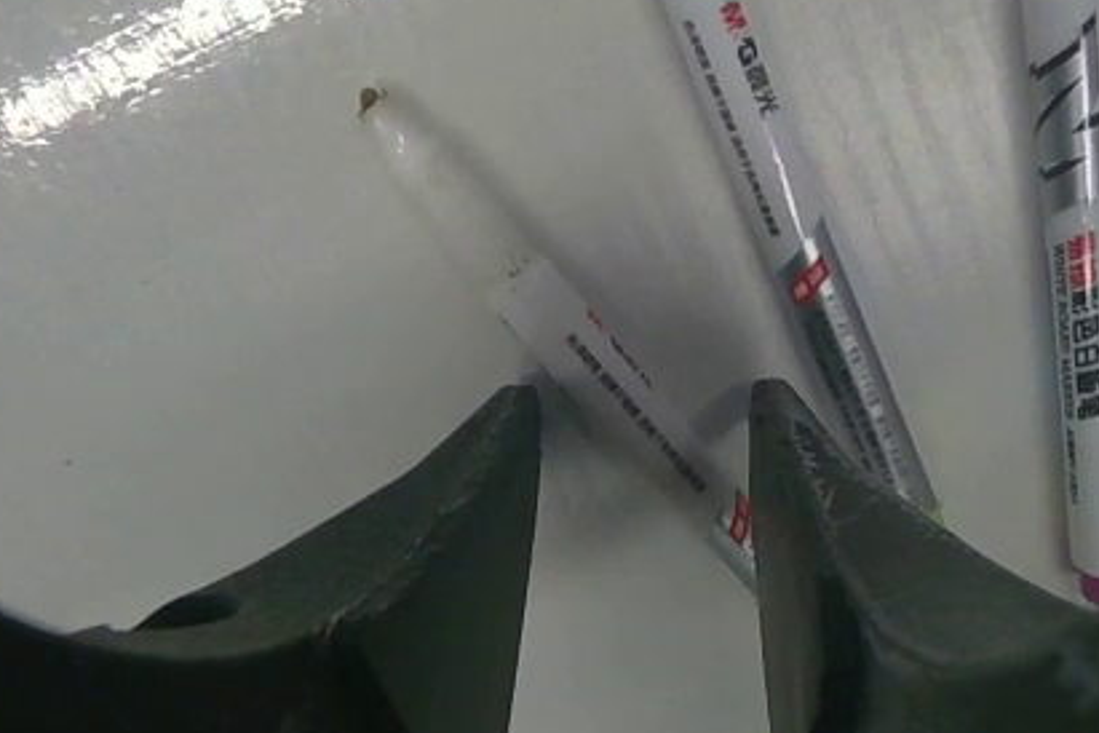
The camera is 13.5 cm above the table.
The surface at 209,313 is 0.0 cm above the table.
